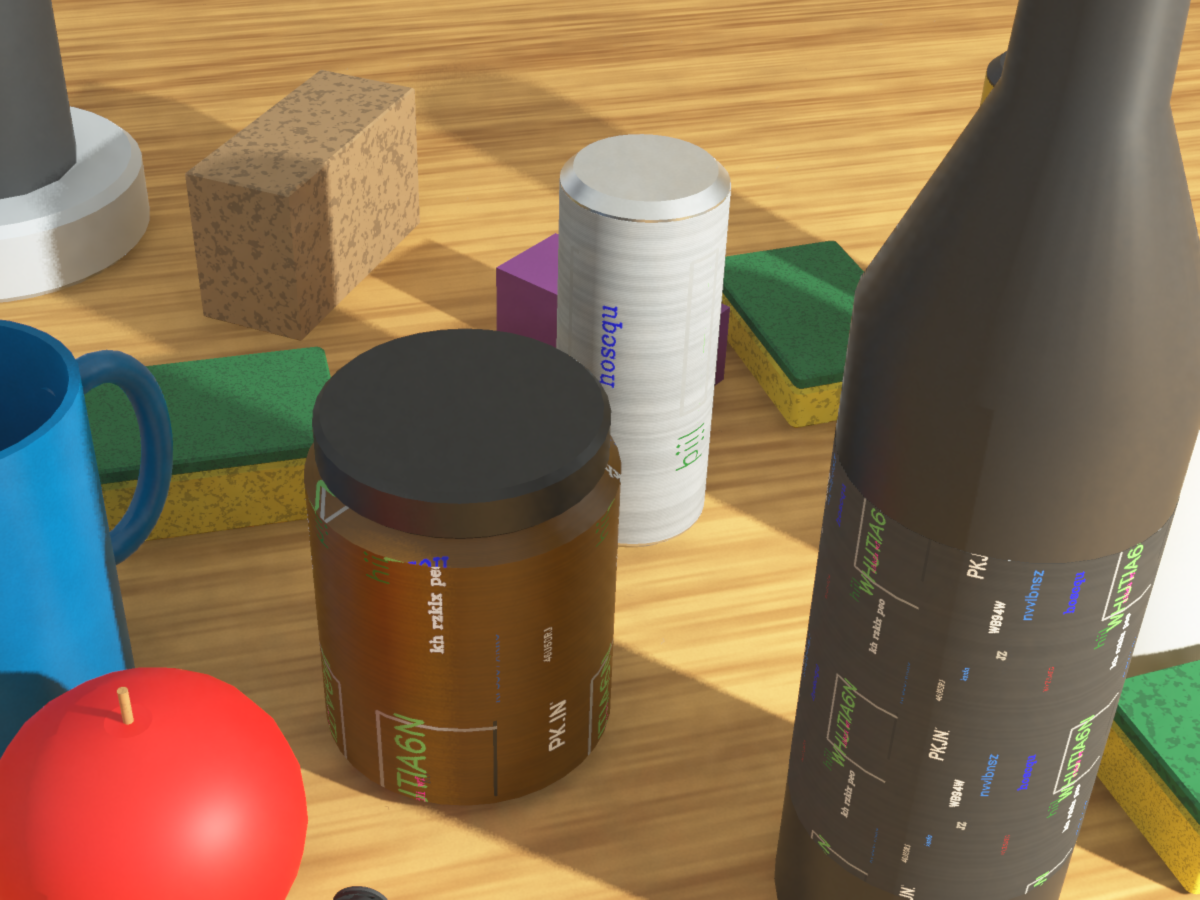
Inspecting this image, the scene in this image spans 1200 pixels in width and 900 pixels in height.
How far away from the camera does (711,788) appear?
491mm

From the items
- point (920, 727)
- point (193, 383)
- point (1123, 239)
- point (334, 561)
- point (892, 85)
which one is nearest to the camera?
point (1123, 239)

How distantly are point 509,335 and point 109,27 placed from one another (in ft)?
1.804

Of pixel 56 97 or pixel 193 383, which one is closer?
pixel 193 383

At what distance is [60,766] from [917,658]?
0.202 m

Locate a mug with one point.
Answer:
(65, 519)

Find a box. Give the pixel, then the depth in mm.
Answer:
[304,203], 649 mm

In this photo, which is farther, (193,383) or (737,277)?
(737,277)

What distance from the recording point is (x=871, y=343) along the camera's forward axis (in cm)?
34.3

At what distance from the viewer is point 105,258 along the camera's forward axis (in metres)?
0.708

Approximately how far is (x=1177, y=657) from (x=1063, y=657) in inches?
7.19

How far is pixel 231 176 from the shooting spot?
646mm

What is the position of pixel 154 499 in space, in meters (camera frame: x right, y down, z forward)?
(-0.141, 0.016, 0.531)

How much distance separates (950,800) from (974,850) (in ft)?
0.061

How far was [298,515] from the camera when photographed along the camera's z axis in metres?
0.581

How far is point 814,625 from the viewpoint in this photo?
15.80 inches

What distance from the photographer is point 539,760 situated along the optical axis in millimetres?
473

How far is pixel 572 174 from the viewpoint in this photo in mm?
512

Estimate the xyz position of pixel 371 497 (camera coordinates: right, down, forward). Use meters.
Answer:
(-0.057, 0.012, 0.421)
